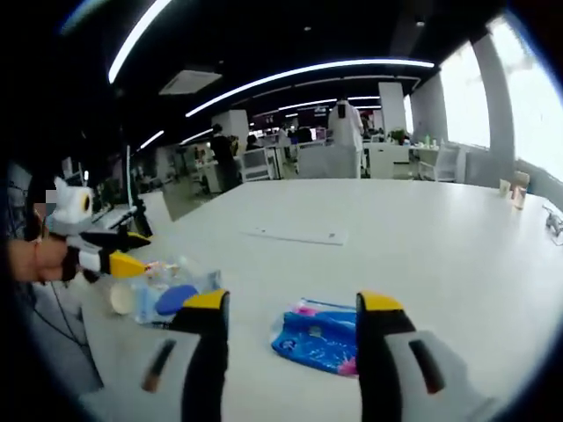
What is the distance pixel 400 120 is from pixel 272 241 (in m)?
5.608

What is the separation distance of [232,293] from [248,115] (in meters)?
6.547

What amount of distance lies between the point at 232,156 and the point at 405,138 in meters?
3.298

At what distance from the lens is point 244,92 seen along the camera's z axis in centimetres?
454.9

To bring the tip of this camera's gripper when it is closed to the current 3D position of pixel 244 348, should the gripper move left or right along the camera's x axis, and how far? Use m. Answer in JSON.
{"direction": "left", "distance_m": 0.076}

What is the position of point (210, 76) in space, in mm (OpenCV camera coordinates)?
(-1382, -2422, 2353)

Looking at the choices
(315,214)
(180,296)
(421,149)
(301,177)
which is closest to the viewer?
(180,296)

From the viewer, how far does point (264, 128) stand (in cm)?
345.8

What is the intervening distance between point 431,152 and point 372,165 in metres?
1.113

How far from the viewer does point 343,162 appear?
122.0 centimetres

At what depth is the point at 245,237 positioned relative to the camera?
0.520 meters

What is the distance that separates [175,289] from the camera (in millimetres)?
315

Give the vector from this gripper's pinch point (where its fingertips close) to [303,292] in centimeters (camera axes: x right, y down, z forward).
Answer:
(1.3, 8.4, 17.7)

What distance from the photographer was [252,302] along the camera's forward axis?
0.971 ft

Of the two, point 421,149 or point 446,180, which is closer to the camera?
point 446,180

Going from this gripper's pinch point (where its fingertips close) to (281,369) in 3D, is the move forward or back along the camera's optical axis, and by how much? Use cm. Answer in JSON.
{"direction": "forward", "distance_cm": 4.7}

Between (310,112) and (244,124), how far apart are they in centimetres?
343.7

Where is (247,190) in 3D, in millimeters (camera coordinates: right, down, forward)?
(-236, -132, 1024)

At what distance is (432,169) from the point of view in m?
1.851

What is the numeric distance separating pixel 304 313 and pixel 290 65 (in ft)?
13.891

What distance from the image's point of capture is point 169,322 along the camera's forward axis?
24.1cm

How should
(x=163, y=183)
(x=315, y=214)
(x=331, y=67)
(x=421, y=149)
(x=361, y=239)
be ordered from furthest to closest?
1. (x=163, y=183)
2. (x=331, y=67)
3. (x=421, y=149)
4. (x=315, y=214)
5. (x=361, y=239)

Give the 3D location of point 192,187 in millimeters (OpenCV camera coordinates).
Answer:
(-2776, -742, 4728)

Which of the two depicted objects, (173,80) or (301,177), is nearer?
(301,177)

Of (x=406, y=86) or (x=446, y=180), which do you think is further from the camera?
(x=406, y=86)

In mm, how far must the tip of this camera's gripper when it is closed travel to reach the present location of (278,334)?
163

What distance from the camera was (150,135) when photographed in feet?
13.359
